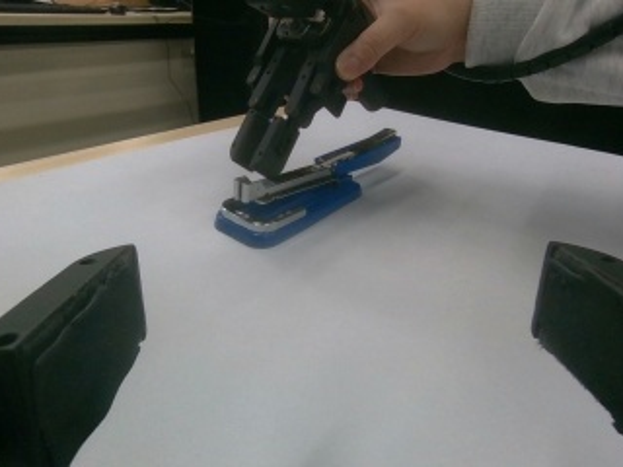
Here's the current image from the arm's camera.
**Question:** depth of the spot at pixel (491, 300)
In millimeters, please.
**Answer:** approximately 264 mm

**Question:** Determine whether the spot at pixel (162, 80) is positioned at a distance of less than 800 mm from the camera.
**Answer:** no

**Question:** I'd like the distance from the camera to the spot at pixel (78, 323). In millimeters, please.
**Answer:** approximately 67 mm

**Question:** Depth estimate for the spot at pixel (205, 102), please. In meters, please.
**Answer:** approximately 1.400 m

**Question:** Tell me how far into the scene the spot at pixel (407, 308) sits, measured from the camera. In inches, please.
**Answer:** approximately 9.9 in

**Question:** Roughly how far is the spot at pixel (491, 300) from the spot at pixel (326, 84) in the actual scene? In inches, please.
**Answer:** approximately 7.1 in

